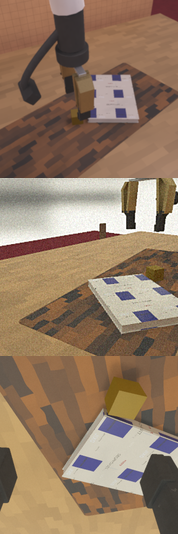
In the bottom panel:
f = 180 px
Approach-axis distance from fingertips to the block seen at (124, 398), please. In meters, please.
0.080 meters
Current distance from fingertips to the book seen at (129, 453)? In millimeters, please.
155 millimeters
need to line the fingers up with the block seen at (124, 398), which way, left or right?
Right
